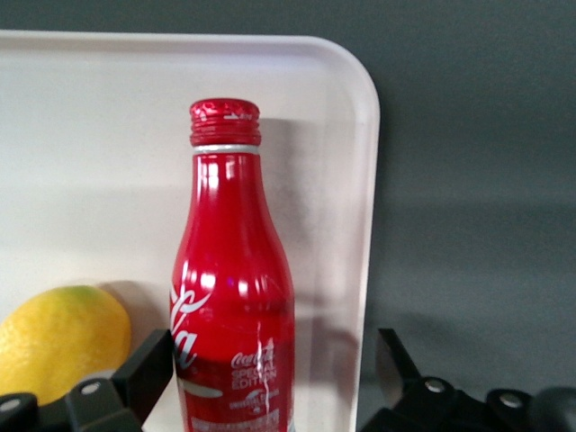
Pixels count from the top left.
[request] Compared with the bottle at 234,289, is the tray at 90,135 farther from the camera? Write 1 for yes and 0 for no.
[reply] 1
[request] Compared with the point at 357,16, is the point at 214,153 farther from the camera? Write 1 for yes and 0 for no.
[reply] 0
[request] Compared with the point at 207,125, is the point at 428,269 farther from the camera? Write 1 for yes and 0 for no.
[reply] 1
